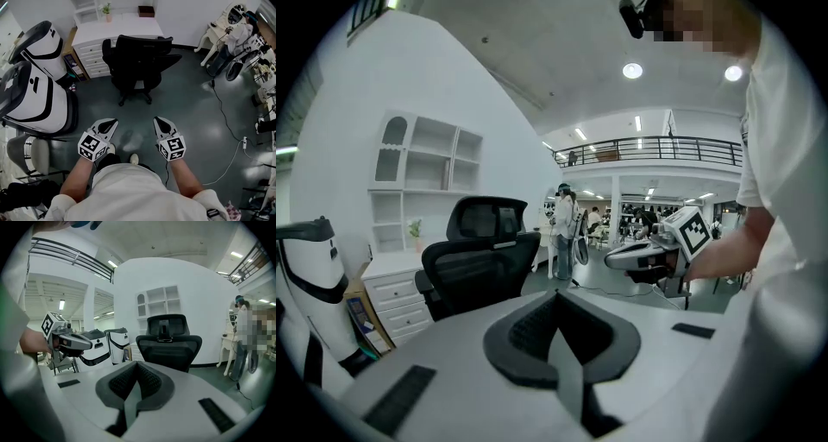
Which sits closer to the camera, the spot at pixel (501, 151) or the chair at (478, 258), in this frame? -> The chair at (478, 258).
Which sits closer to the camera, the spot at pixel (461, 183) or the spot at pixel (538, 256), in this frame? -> The spot at pixel (461, 183).
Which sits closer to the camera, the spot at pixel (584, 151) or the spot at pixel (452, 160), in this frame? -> The spot at pixel (452, 160).
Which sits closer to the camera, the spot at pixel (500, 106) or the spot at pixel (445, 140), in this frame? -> The spot at pixel (445, 140).
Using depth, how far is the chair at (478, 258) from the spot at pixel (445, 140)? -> 1.30 meters.
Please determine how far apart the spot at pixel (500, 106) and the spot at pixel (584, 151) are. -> 4.18 meters.
